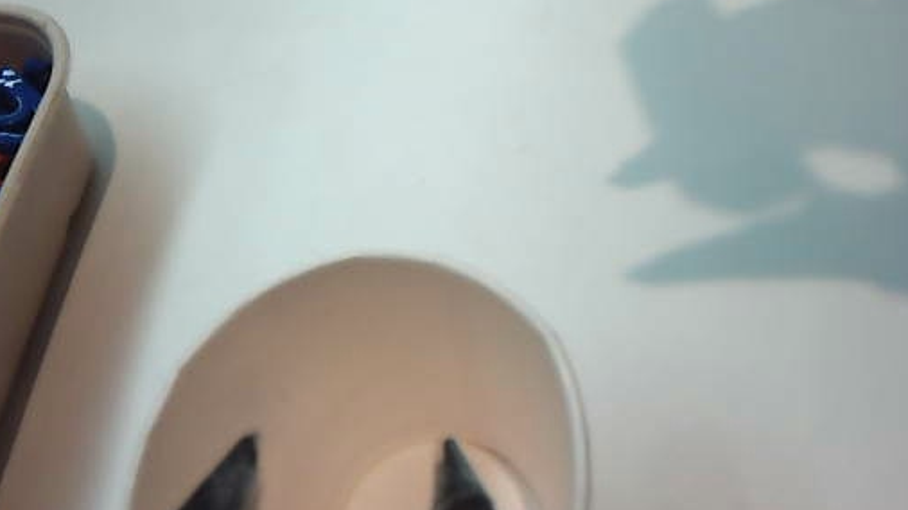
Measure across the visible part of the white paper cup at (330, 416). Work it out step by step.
Real size ≈ 7.0 cm
Edges: (158, 416), (582, 416)
Size in pixels = 582 − 158 = 424 px
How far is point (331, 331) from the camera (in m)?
0.155
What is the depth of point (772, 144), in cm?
24.1
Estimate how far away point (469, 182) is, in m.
0.253
